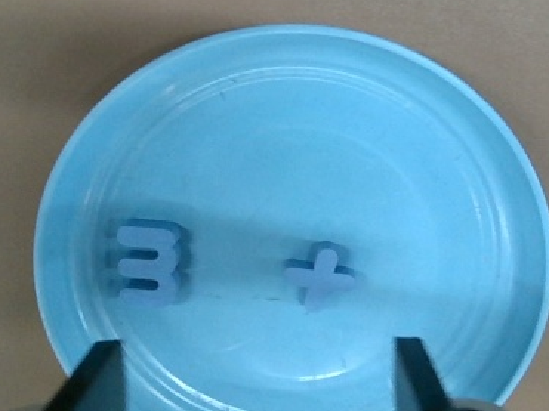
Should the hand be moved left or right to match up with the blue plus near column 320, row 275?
right
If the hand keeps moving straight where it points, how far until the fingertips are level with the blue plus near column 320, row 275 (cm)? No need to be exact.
about 7cm
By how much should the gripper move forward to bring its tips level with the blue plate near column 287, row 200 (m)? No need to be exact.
about 0.07m
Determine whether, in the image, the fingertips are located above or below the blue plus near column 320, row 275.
below
